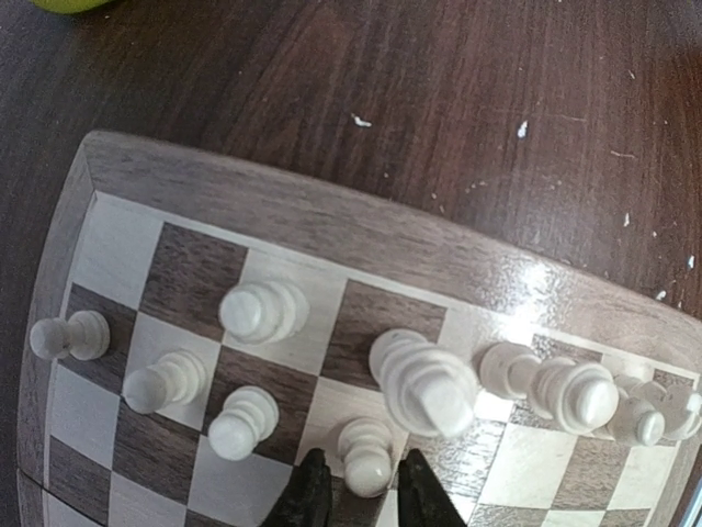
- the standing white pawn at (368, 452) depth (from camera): 3.3in
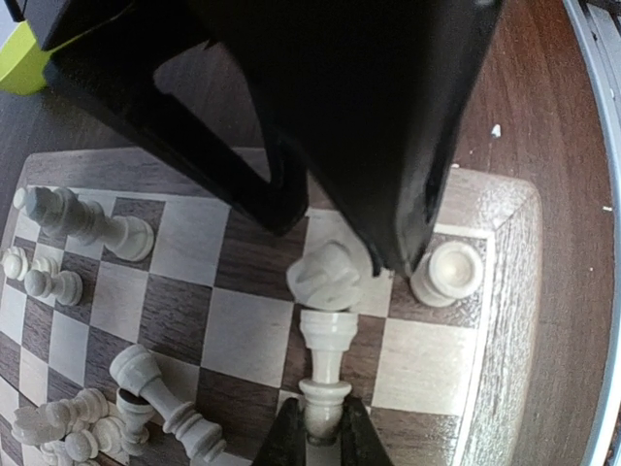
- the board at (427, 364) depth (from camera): 3.7in
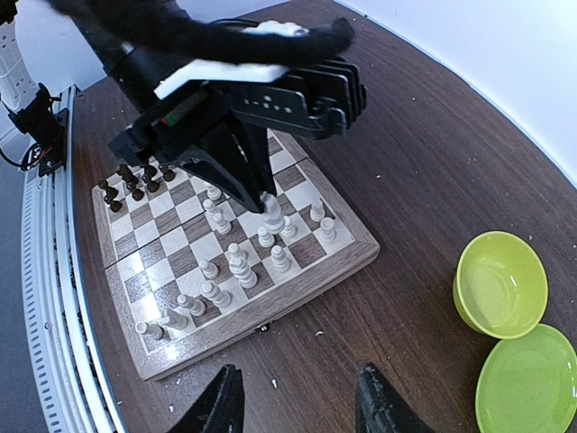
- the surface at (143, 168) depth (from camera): 15.4in
